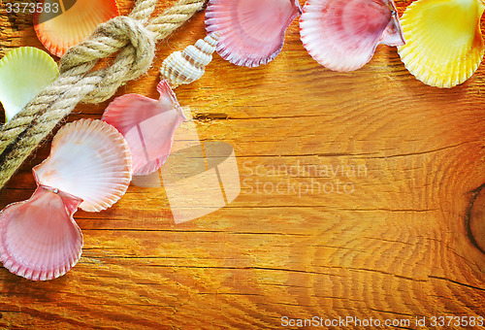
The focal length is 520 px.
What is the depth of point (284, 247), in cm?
25.4
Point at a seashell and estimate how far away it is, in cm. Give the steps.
Location: (87, 164)
Opposite edges: (50, 149), (130, 180)
Apparent size = sqrt((130 - 50)**2 + (180 - 149)**2) = 86 px
Actual size ~ 4.0 cm
Distance = focal length * actual size / apparent size = 520 * 4.0 / 86 = 24.2 cm
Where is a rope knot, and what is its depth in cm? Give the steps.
Location: (107, 46)
Opposite edges: (62, 75), (151, 32)
Apparent size = sqrt((151 - 62)**2 + (75 - 32)**2) = 99 px
Actual size ~ 4.6 cm
Distance = focal length * actual size / apparent size = 520 * 4.6 / 99 = 24.2 cm
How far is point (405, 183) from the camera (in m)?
0.255
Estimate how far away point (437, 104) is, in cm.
25.7
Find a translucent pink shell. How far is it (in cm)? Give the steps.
Location: (146, 126)
Opposite edges: (147, 174), (160, 82)
Apparent size = sqrt((160 - 147)**2 + (174 - 82)**2) = 93 px
Actual size ~ 4.5 cm
Distance = focal length * actual size / apparent size = 520 * 4.5 / 93 = 25.2 cm
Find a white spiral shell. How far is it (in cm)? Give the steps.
Location: (189, 61)
Opposite edges: (162, 79), (219, 35)
Apparent size = sqrt((219 - 162)**2 + (79 - 35)**2) = 72 px
Actual size ~ 3.5 cm
Distance = focal length * actual size / apparent size = 520 * 3.5 / 72 = 25.3 cm
